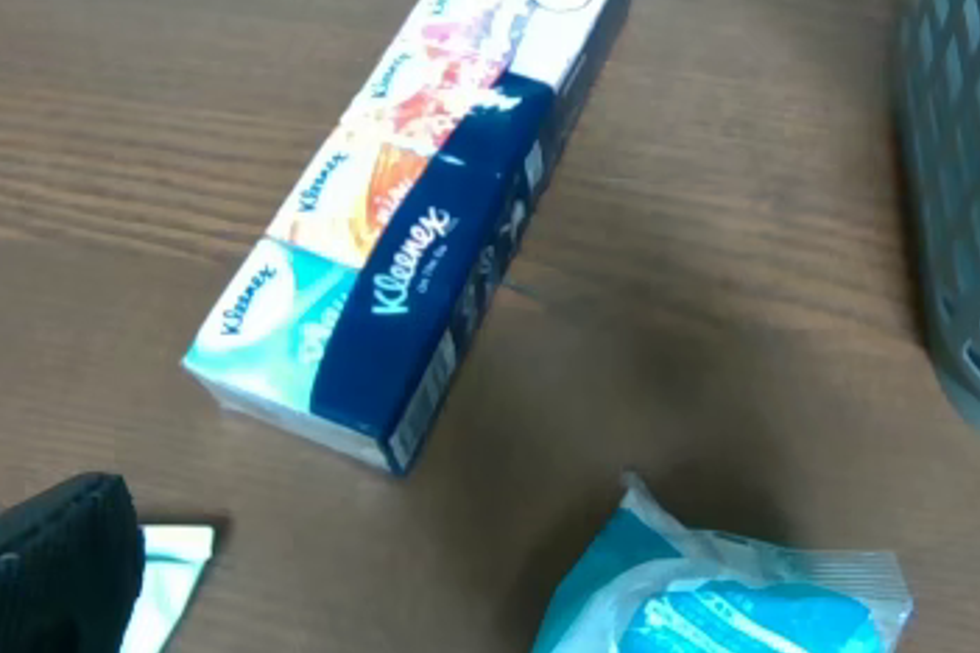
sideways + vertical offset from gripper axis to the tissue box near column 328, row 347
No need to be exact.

Left by 79 millimetres; down by 101 millimetres.

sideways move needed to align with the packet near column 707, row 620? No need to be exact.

Right by 38 millimetres.

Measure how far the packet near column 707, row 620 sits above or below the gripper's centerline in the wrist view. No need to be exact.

Down by 134 millimetres.

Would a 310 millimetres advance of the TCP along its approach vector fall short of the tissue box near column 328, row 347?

No.

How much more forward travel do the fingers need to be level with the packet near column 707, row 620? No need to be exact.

99 millimetres.

